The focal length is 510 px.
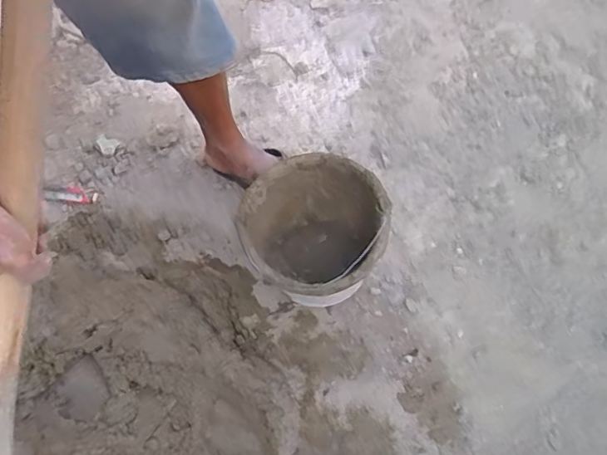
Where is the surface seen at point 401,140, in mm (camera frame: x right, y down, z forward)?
(196, -175, 1031)

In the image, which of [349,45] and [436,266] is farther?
[349,45]

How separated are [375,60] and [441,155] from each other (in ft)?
1.018

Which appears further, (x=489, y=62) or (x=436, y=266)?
(x=489, y=62)

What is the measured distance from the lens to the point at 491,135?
1.036 m

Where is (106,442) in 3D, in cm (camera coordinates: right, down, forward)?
(-26.0, 28.4, 67.8)

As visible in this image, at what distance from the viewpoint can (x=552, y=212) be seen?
0.935m

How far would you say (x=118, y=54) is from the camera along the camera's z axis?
0.703m

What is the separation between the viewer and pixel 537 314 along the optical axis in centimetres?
83.2

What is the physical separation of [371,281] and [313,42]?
622 millimetres

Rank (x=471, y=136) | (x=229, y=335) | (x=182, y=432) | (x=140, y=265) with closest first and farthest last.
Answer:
(x=182, y=432)
(x=229, y=335)
(x=140, y=265)
(x=471, y=136)

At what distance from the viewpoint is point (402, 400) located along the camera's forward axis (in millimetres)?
771

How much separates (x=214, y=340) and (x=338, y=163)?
338mm

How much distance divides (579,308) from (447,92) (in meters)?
0.525

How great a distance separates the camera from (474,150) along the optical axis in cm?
102.7

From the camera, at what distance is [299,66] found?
1.169 m

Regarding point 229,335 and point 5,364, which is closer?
point 5,364

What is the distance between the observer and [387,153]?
1010mm

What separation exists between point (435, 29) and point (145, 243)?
82.3cm

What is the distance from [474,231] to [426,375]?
0.283m

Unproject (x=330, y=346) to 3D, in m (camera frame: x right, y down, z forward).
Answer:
(0.043, 0.191, 0.823)

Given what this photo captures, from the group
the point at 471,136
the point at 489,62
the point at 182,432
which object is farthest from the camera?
the point at 489,62

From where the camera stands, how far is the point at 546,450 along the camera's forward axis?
2.349ft
